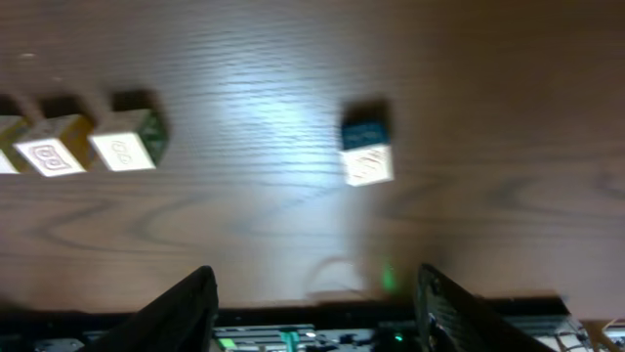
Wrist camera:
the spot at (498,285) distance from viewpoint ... 14in
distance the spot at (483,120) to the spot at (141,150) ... 9in
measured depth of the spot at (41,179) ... 10in
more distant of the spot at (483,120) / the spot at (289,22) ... the spot at (483,120)
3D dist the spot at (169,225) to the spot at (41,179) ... 4in
